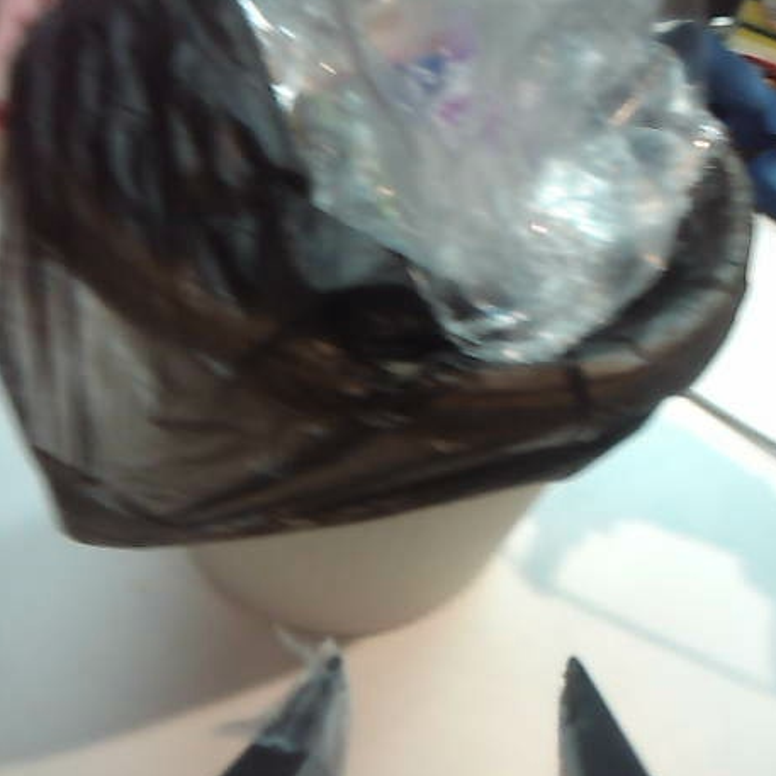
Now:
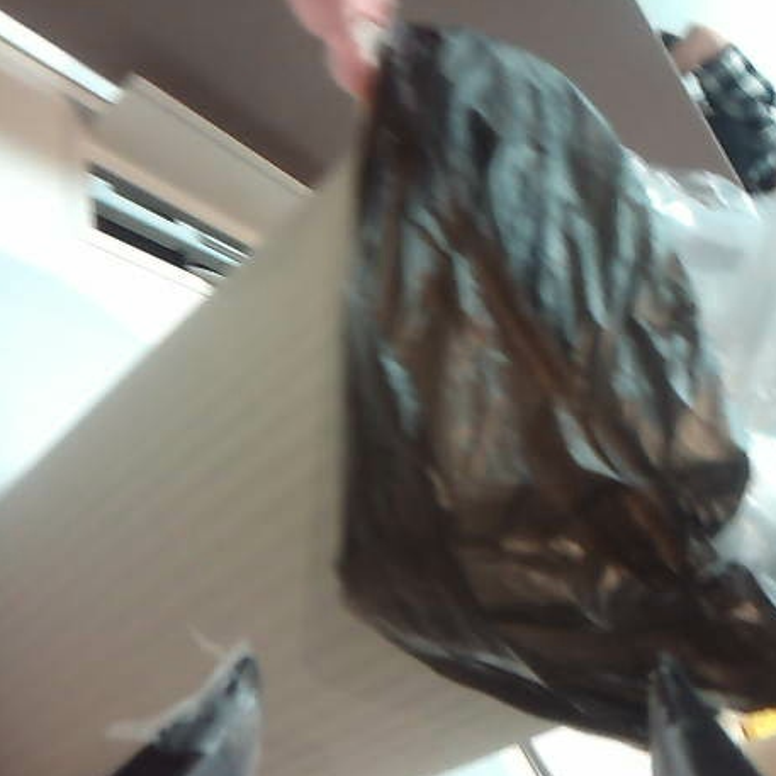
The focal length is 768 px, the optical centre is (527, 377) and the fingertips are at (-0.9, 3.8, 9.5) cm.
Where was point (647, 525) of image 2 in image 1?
[311, 375]
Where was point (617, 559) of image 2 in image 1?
[312, 411]
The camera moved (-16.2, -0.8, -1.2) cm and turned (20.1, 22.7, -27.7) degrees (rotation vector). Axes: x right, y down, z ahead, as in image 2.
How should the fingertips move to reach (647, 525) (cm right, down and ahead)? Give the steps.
In image 1: (311, 375)
Lens distortion: small
Without the rotation = (311, 375) rotated by (-20.1, -22.7, 27.7) degrees = (-128, 459)
Disparity in x = -128 - 647 = -775 px
Pixels from centre = -128 - 527 = -655 px
Depth = (focal length * move right - pixels from centre * move ahead) / disparity = (768 * (-16.2) - (-655) * (-1.2)) / (-775) = (-12441.6 - 786) / (-775) = -13227.6 / (-775) = 17.1 cm
Right of the camera = (x - centre x) * depth / focal length = (647 - 527) * 17.1 / 768 = 2.7 cm
Down from the camera = (y - centre y) * depth / focal length = (525 - 377) * 17.1 / 768 = 3.3 cm
Offset = (right, down, depth) - fingertips = (2.7, 3.3, 17.1) - (-0.9, 3.8, 9.5) = (3.6, -0.5, 7.6) cm
Between the fingers? no
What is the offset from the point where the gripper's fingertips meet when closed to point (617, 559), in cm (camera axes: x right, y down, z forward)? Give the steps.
In image 1: (312, 411)
Lens distortion: small
Without the rotation = (312, 411) rotated by (-20.1, -22.7, 27.7) degrees = (-161, 501)
Disparity in x = -161 - 617 = -778 px
Pixels from centre = -161 - 527 = -688 px
Depth = (focal length * move right - pixels from centre * move ahead) / disparity = (768 * (-16.2) - (-688) * (-1.2)) / (-778) = (-12441.6 - 825.6) / (-778) = -13267.2 / (-778) = 17.1 cm
Right of the camera = (x - centre x) * depth / focal length = (617 - 527) * 17.1 / 768 = 2.0 cm
Down from the camera = (y - centre y) * depth / focal length = (559 - 377) * 17.1 / 768 = 4.1 cm
Offset = (right, down, depth) - fingertips = (2.0, 4.1, 17.1) - (-0.9, 3.8, 9.5) = (2.9, 0.3, 7.6) cm
Between the fingers? no
